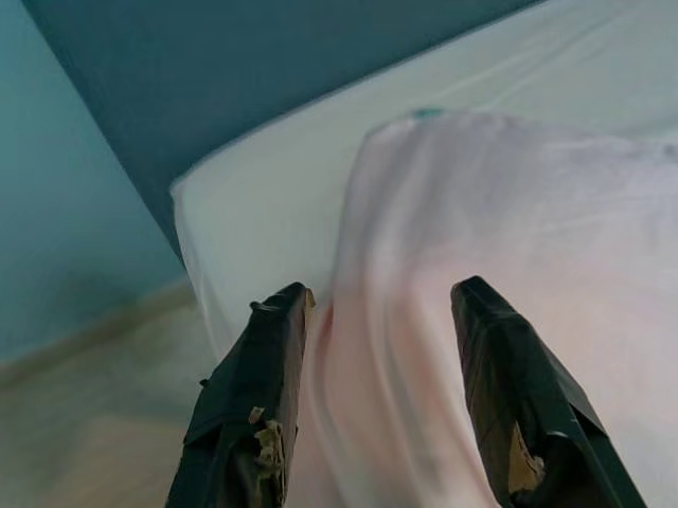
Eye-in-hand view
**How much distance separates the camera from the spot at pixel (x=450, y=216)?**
Estimated at 229 mm.

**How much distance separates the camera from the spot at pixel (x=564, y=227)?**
Estimated at 199 mm.

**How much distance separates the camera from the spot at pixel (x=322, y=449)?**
Estimated at 181 mm.

